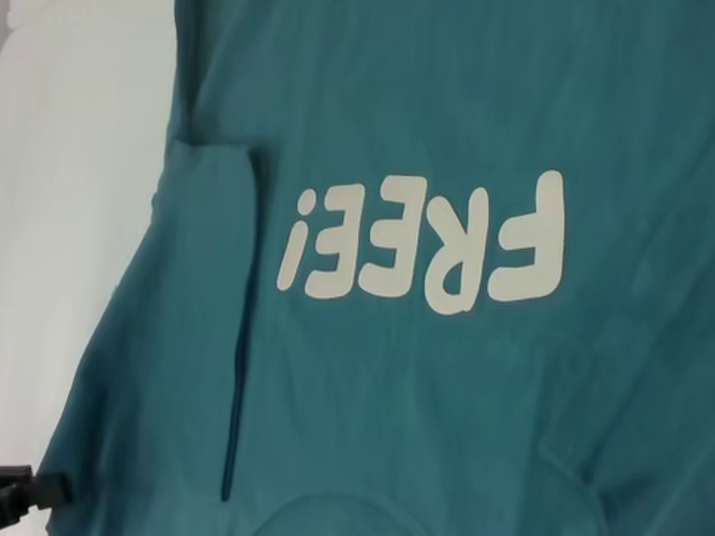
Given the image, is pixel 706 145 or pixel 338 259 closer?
pixel 706 145

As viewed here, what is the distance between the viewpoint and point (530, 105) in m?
0.343

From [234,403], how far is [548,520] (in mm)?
205

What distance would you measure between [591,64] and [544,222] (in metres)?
0.060

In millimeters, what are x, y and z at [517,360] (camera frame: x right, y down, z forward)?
(58, 34, 322)

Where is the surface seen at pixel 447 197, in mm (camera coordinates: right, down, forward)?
(37, -29, 369)

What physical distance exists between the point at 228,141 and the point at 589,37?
0.812ft

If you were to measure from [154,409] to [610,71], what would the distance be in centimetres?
32.4

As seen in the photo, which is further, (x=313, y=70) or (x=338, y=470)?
(x=313, y=70)

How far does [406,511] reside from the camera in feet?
1.139

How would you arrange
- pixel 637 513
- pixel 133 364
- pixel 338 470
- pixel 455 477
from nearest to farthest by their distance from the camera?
pixel 637 513 < pixel 455 477 < pixel 338 470 < pixel 133 364

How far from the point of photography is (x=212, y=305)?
1.617ft

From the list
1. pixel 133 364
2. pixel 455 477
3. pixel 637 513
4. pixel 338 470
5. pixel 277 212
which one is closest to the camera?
pixel 637 513

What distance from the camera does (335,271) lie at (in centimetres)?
41.7

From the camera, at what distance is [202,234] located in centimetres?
51.7

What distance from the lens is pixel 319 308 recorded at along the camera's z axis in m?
0.421

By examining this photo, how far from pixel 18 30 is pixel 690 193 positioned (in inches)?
29.50

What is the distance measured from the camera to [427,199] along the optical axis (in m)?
0.378

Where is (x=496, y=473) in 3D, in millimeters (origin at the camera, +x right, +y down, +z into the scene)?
(50, 73, 318)

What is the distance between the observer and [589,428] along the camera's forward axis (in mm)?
291

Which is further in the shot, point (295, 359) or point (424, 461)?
point (295, 359)

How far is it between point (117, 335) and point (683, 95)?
0.388 metres

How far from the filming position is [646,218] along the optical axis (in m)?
0.292
